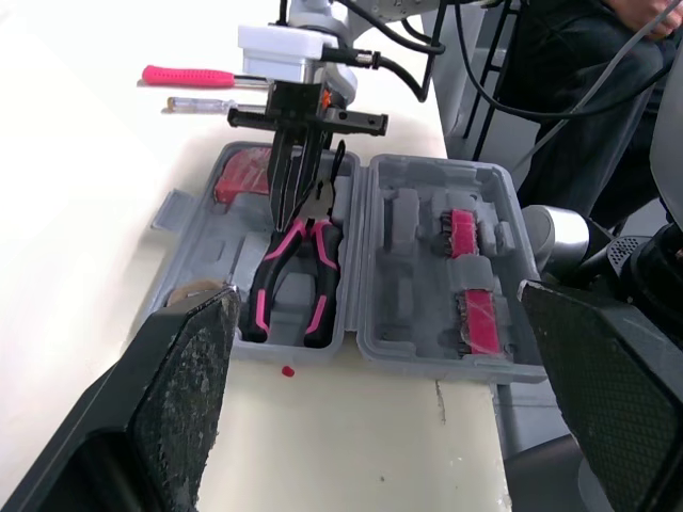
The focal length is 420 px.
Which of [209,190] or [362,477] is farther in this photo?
[209,190]

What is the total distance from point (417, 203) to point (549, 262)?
164 millimetres

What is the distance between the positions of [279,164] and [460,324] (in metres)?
0.160

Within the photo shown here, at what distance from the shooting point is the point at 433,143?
39.7 centimetres

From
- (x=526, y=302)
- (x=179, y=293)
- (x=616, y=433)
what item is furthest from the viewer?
(x=179, y=293)

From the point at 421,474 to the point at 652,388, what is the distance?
0.574ft

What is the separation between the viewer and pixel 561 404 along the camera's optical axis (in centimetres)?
8.5

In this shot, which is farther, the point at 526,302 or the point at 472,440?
the point at 472,440

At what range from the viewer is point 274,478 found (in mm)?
204

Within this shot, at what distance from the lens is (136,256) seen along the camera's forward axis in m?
0.288

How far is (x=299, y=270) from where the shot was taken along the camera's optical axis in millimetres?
279

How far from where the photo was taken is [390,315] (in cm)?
25.6

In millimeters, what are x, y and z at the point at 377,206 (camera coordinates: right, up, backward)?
(24, 39, -315)

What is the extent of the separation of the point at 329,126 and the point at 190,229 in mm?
118

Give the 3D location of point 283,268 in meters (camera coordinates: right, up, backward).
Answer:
(-0.040, -0.007, -0.278)

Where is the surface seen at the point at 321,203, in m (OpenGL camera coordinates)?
(-0.017, 0.041, -0.311)

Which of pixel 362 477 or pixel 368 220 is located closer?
pixel 362 477

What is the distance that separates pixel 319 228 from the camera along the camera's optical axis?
0.293 metres

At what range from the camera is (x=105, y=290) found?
267mm

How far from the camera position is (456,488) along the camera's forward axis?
8.16 inches

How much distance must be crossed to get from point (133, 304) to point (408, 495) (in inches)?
7.62

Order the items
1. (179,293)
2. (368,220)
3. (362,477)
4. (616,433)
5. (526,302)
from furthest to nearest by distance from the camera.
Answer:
(368,220), (179,293), (362,477), (526,302), (616,433)

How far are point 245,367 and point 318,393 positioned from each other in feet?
0.144
